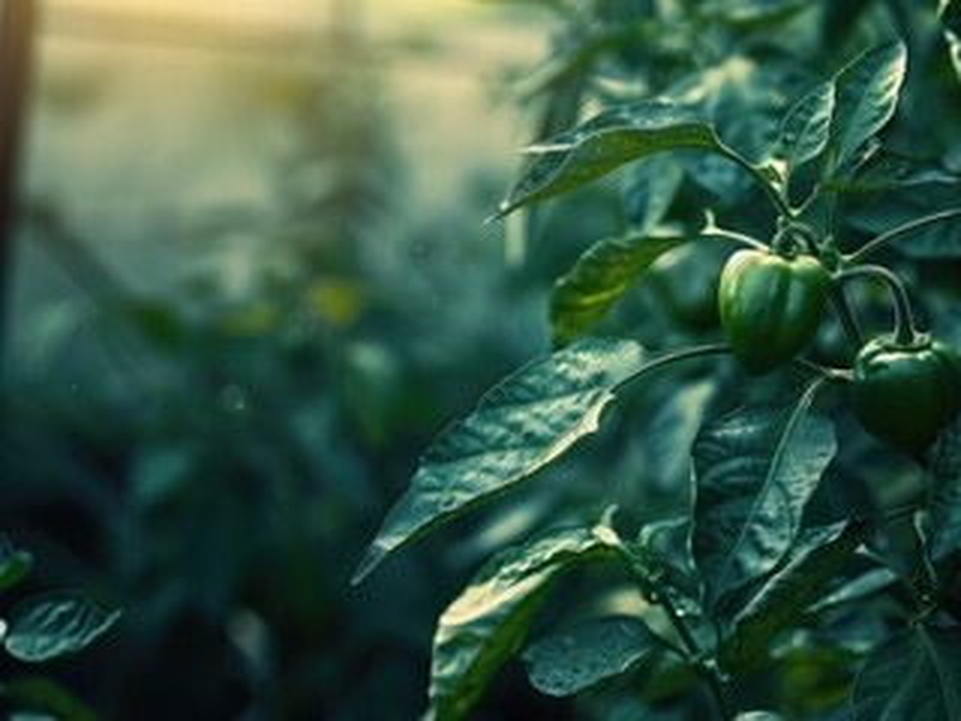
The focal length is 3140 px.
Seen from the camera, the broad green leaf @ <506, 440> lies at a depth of 1.34 metres.
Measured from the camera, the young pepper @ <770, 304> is 1.29 metres away.
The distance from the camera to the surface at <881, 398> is 1.31 metres.
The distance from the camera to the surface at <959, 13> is 1.38 metres.
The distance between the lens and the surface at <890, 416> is 1.31 metres.
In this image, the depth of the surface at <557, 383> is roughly 1.36 metres.
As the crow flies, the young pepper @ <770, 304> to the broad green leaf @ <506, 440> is 0.13 metres.
